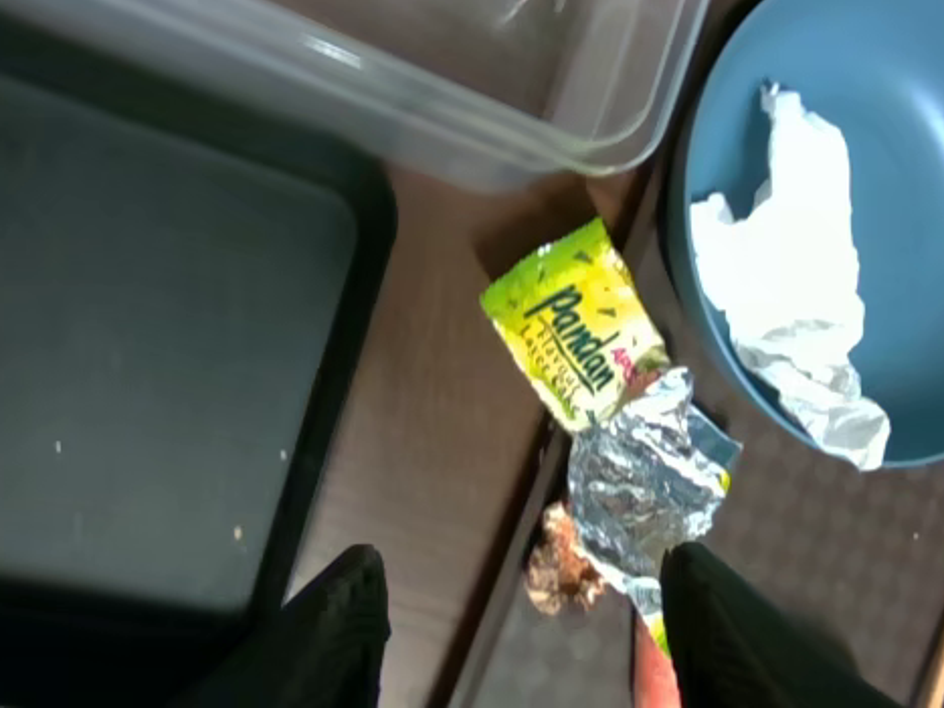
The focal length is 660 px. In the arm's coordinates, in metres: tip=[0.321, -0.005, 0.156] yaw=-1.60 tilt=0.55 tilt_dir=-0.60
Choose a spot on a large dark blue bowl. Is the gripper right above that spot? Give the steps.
Large dark blue bowl: at (910, 61)
Spot straight below the gripper: (387, 433)
Error right in the picture ≈ 0.227 m
Error up in the picture ≈ 0.165 m
Picture right, in the arm's axes = (cos(yaw), sin(yaw)) = (cos(-1.60), sin(-1.60)) = (-0.029, -1.000)
Picture up, in the arm's axes = (-sin(yaw), cos(yaw)) = (1.000, -0.029)
Move = error right * picture right + error up * picture up = 0.227 * (-0.029, -1.000) + 0.165 * (1.000, -0.029) = (0.158, -0.232) m
Target = tip + move = (0.321, -0.005) + (0.158, -0.232) = (0.479, -0.237) m
Length of the move = sqrt(0.158^2 + (-0.232)^2) = 0.281 m
Lined up (within 0.02 m)? 0.281 >= 0.02, so no
